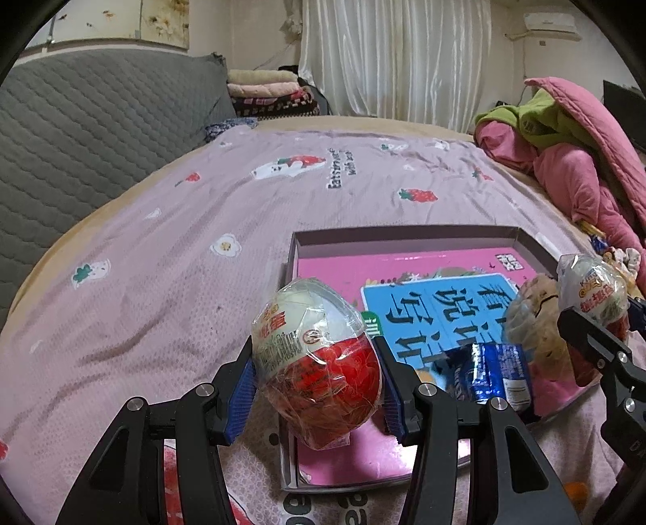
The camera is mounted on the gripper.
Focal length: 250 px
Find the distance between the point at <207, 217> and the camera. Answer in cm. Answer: The camera is 32.0 centimeters from the point at <207, 217>.
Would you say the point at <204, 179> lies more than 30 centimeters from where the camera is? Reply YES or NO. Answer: YES
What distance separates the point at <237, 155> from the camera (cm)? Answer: Maybe 56.5 centimeters.
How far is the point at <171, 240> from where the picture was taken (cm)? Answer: It's about 27.8 centimeters away.
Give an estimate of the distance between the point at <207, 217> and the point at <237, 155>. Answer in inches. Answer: Around 13.4 inches.
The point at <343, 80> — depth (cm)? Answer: The camera is 193.1 centimeters from the point at <343, 80>.
